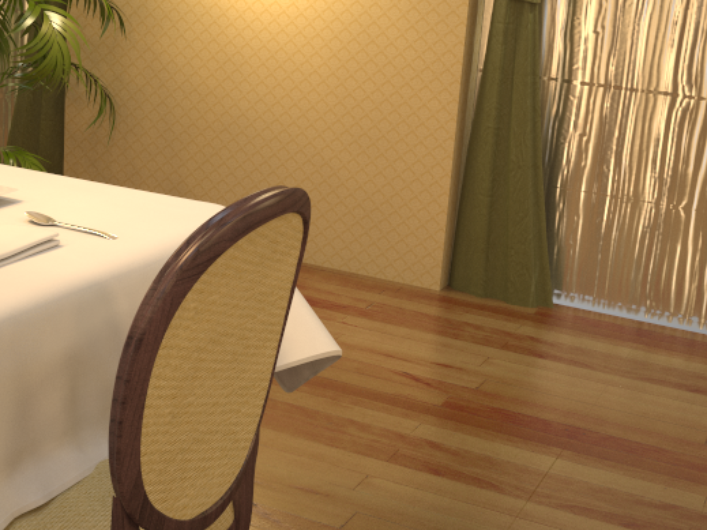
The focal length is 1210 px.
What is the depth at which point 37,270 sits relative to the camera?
1753 mm

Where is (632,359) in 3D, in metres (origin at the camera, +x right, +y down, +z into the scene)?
(0.87, 0.29, 3.82)

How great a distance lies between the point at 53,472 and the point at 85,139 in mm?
3295

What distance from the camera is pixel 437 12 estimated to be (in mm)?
4085

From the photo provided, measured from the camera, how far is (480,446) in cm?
310

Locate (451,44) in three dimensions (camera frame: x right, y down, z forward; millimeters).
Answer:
(333, -750, 4091)

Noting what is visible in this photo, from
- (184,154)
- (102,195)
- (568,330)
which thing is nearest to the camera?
(102,195)

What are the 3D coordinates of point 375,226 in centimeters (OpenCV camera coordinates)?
(8, -14, 437)

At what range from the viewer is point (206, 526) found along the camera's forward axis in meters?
1.63

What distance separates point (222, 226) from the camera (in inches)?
55.1

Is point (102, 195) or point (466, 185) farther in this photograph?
point (466, 185)

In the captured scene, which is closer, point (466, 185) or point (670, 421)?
point (670, 421)

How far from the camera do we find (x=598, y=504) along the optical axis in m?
2.85

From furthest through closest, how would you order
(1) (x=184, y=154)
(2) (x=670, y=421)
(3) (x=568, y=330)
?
(1) (x=184, y=154) → (3) (x=568, y=330) → (2) (x=670, y=421)

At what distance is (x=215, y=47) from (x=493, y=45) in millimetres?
1067

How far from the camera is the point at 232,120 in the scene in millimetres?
4507

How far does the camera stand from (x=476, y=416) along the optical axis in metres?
3.28

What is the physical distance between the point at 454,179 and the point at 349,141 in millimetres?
404

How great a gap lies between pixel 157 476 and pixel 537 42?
9.40 feet

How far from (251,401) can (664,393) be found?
2.13 metres

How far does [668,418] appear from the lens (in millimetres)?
3380

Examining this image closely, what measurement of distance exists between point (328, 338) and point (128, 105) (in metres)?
2.82
